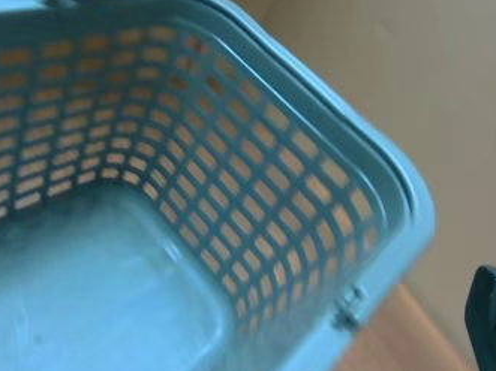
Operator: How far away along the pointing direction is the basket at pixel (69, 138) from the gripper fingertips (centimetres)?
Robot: Looks like 34.1 cm.
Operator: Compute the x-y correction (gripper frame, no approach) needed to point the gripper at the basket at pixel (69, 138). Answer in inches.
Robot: It's 5.9 in left and 5.7 in down.
